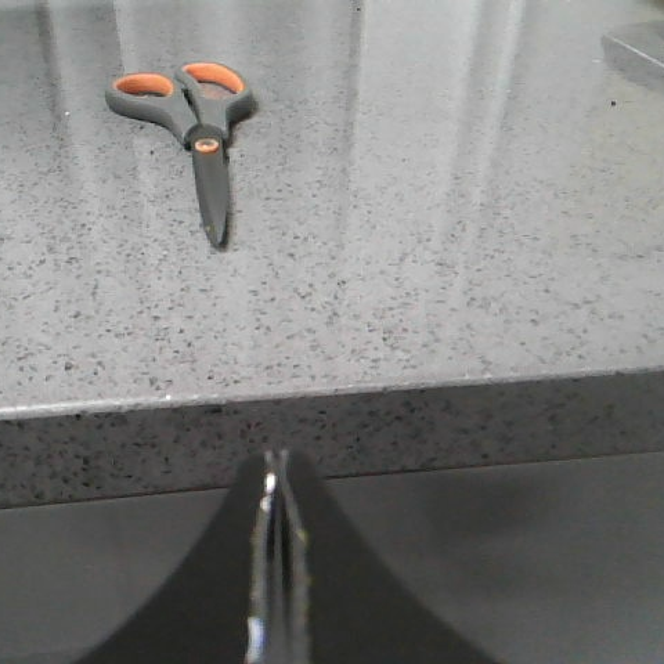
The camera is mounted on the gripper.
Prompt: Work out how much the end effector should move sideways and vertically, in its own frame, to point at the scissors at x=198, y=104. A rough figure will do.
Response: It's 0.04 meters to the left and 0.05 meters up in the gripper's frame.

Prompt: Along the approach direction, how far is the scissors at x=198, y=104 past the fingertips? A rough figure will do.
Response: 0.27 meters along the approach axis.

